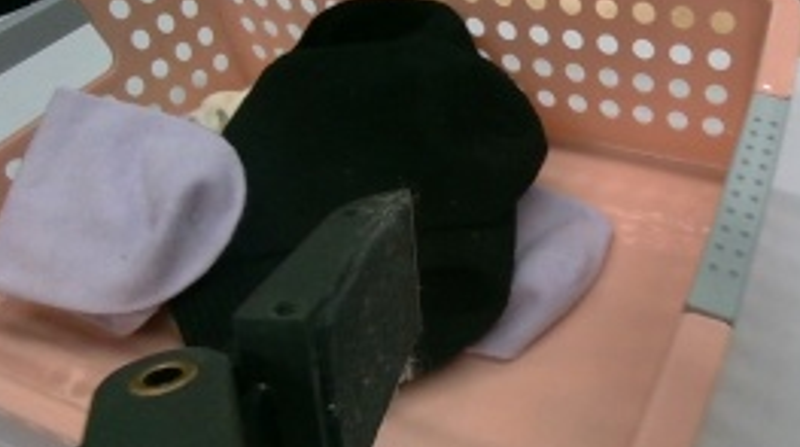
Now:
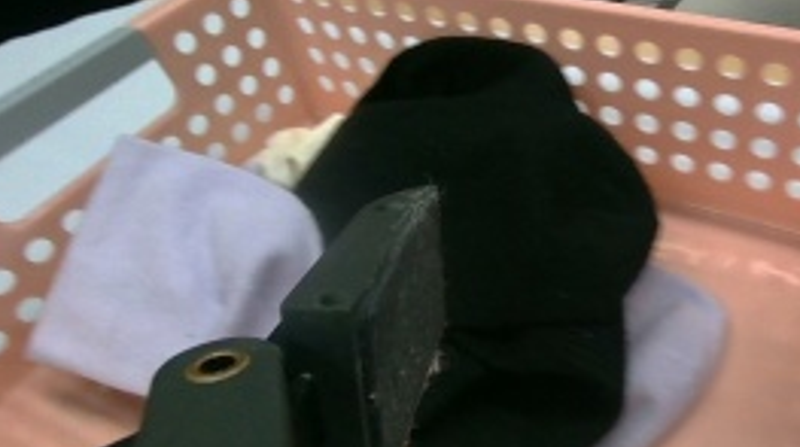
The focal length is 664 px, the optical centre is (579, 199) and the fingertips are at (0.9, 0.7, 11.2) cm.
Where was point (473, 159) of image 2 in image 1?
[380, 96]
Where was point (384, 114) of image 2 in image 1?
[300, 61]
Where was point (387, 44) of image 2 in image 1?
[310, 8]
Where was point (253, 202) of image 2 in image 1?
[183, 142]
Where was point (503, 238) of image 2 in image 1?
[404, 160]
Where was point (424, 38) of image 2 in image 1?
out of view
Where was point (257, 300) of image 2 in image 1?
[184, 222]
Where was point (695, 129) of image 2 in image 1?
[583, 69]
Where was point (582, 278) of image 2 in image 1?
[472, 188]
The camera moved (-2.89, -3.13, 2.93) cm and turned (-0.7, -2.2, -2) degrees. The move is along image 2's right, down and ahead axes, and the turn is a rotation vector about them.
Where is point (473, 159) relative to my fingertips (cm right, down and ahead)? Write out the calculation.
Same point in image 1: (380, 96)
Lens distortion: small
Corrected for the turn = (380, 96) rotated by (0.7, 2.2, 2) degrees = (411, 82)
Disparity in y = 82 − 159 = -77 px
Pixels from centre = 82 − 199 = -117 px
Depth = (focal length × move down − pixels from centre × move ahead) / disparity = (664 × (-3.13) − (-117) × 2.93) / (-77) = (-2078.32 − (-342.81)) / (-77) = -1735.51 / (-77) = 22.5 cm
Right of the camera = (x − centre x) × depth / focal length = (473 − 579) × 22.5 / 664 = -3.6 cm
Down from the camera = (y − centre y) × depth / focal length = (159 − 199) × 22.5 / 664 = -1.4 cm
Offset = (right, down, depth) − fingertips = (-3.6, -1.4, 22.5) − (0.9, 0.7, 11.2) = (-4.5, -2.1, 11.3) cm
Between the fingers? no
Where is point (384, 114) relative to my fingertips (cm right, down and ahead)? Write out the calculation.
Same point in image 1: (300, 61)
Lens distortion: small
Corrected for the turn = (300, 61) rotated by (0.7, 2.2, 2) degrees = (334, 46)
Disparity in y = 46 − 114 = -68 px
Pixels from centre = 46 − 199 = -153 px
Depth = (focal length × move down − pixels from centre × move ahead) / disparity = (664 × (-3.13) − (-153) × 2.93) / (-68) = (-2078.32 − (-448.29)) / (-68) = -1630.03 / (-68) = 24.0 cm
Right of the camera = (x − centre x) × depth / focal length = (384 − 579) × 24.0 / 664 = -7.0 cm
Down from the camera = (y − centre y) × depth / focal length = (114 − 199) × 24.0 / 664 = -3.1 cm
Offset = (right, down, depth) − fingertips = (-7.0, -3.1, 24.0) − (0.9, 0.7, 11.2) = (-7.9, -3.8, 12.8) cm
Between the fingers? no
